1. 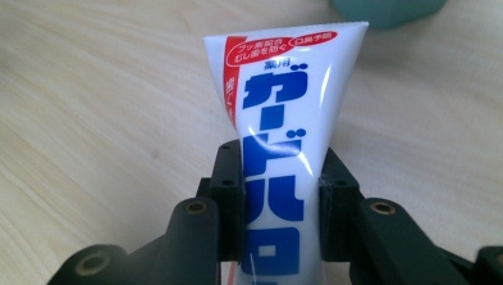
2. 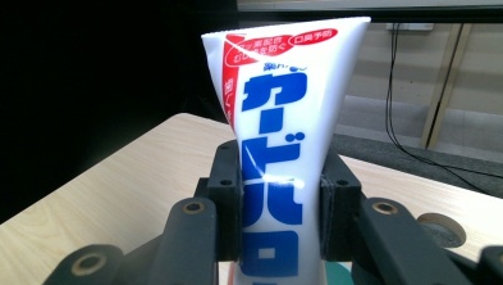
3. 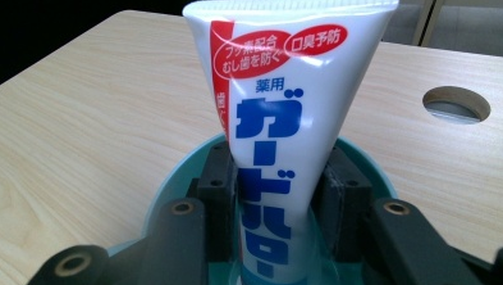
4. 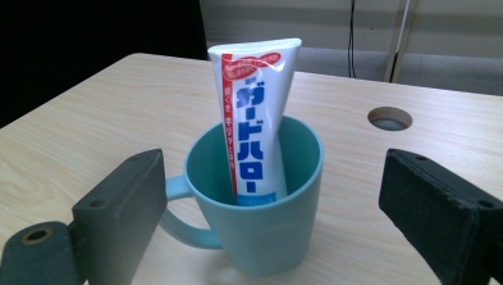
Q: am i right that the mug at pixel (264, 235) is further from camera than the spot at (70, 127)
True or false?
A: false
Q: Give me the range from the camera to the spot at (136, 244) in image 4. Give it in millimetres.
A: Approximately 76 millimeters.
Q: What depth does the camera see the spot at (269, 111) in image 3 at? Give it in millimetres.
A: About 71 millimeters.
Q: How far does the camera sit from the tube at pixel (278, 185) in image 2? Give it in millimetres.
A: Roughly 82 millimeters from the viewpoint.
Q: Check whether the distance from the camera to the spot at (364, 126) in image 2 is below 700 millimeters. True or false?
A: false
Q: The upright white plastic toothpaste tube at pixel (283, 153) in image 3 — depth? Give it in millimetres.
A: Looks like 75 millimeters.
